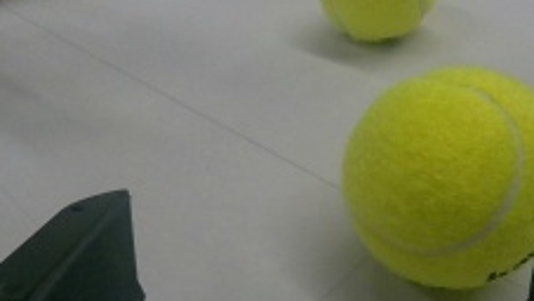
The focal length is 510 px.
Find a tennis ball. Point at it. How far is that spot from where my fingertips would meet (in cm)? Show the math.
Where the fingertips would meet: at (326, 224), depth: about 11.2 cm
Tennis ball: at (457, 154), depth: about 12.9 cm
Forward = object depth - fingertip depth = 12.9 - 11.2 = 1.7 cm
Right of the fingertips: about 3.4 cm
Down from the fingertips: about -1.7 cm
Total distance = sqrt(forward^2 + right^2 + down^2) = sqrt(1.7^2 + 3.4^2 + (-1.7)^2) = 4.2 cm
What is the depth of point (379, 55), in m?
0.286
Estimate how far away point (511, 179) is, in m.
0.128
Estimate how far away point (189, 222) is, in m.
0.198
